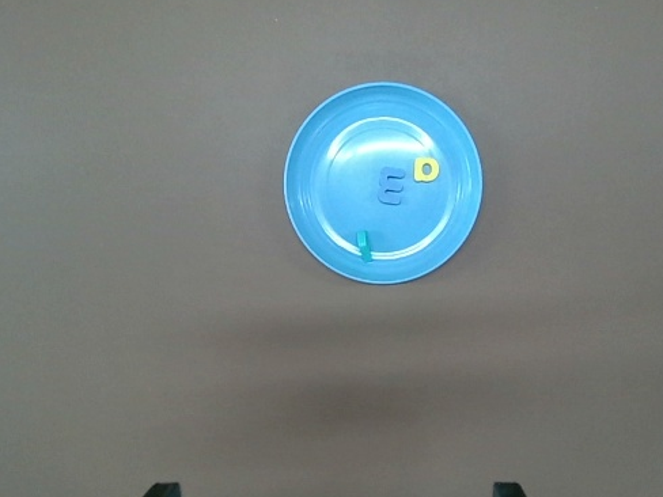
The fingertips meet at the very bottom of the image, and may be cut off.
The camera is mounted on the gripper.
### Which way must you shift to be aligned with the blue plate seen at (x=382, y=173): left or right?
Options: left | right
right

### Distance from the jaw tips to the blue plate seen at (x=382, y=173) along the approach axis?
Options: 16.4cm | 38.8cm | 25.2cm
38.8cm

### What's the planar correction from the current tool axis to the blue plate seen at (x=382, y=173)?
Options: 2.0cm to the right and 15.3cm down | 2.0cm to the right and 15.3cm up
2.0cm to the right and 15.3cm up

